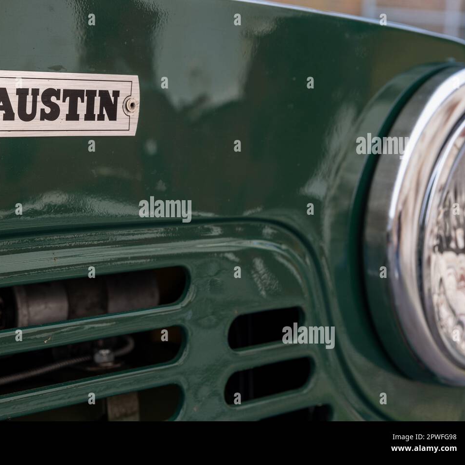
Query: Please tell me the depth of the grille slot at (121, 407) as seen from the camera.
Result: 71.7 centimetres
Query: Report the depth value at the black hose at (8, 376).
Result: 67.6 centimetres
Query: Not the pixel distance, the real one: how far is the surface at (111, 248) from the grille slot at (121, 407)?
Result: 13.5 centimetres
